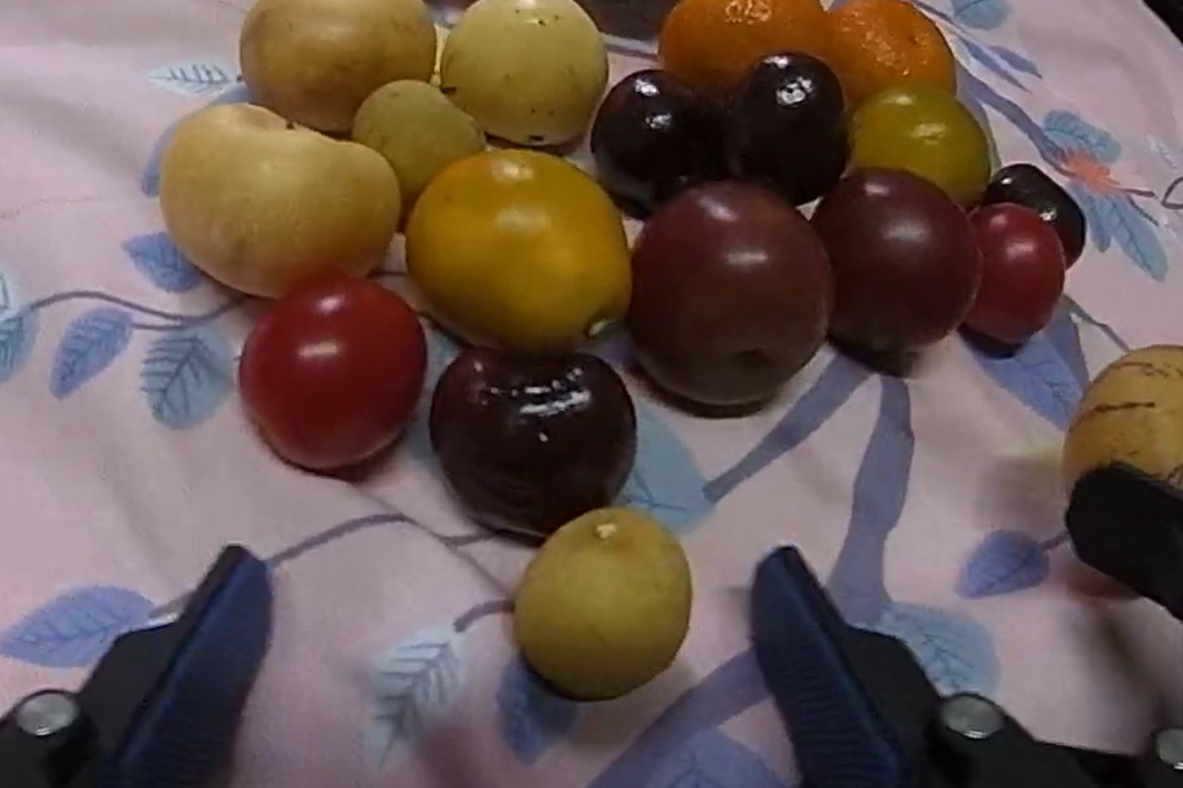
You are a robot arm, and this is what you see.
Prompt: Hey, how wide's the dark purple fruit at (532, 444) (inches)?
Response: 1.2 inches

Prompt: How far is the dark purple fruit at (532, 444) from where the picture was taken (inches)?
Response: 4.6 inches

